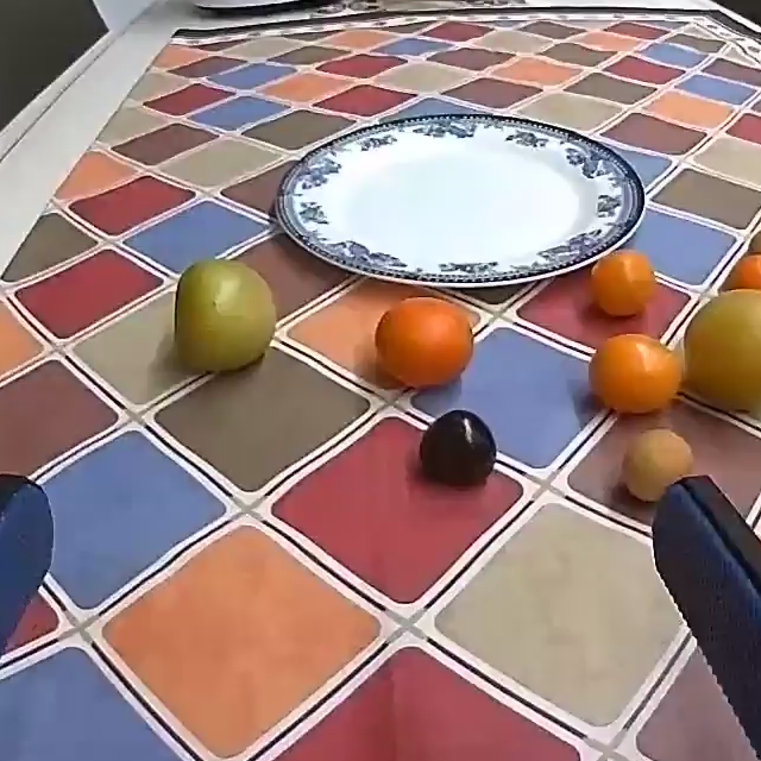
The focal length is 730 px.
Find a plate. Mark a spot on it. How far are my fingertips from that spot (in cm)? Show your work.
Where the fingertips would meet: at (350, 465), depth: about 13.1 cm
Plate: at (463, 199), depth: about 43.5 cm
Ahead = object depth - fingertip depth = 43.5 - 13.1 = 30.4 cm
Right of the fingertips: about 6.7 cm
Down from the fingertips: about -8.0 cm
Total distance = sqrt(ahead^2 + right^2 + down^2) = sqrt(30.4^2 + 6.7^2 + (-8.0)^2) = 32.1 cm
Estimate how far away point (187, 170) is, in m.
0.51
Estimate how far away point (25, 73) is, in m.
0.93
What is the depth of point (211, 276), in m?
0.30
